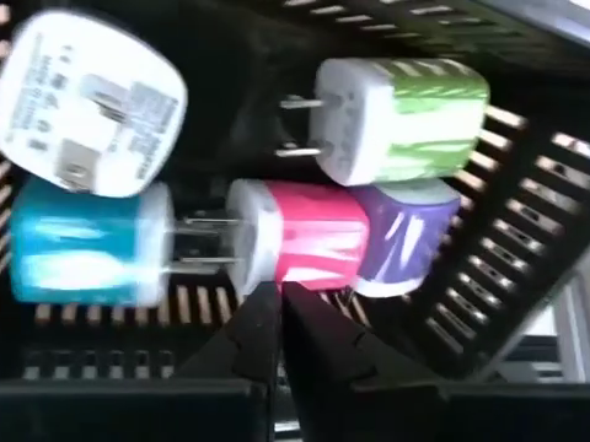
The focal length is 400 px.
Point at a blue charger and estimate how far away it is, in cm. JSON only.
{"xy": [84, 246], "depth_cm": 9.3}
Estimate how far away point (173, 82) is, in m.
0.074
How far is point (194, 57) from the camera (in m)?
0.103
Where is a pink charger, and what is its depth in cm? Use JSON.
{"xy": [293, 240], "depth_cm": 10.8}
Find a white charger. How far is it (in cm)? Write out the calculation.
Position in the image: (90, 104)
Opposite edges: (56, 184), (119, 28)
Size in the image = √((119 - 56)² + (184 - 28)²) = 168 px
True size ≈ 3.2 cm
Depth = focal length × true size / size in the image = 400 × 3.2 / 168 = 7.6 cm
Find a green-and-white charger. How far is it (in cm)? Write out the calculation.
Position in the image: (398, 117)
Opposite edges: (310, 122), (482, 122)
Size in the image = 482 - 310 = 172 px
True size ≈ 4.5 cm
Depth = focal length × true size / size in the image = 400 × 4.5 / 172 = 10.5 cm
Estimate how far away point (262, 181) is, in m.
0.118
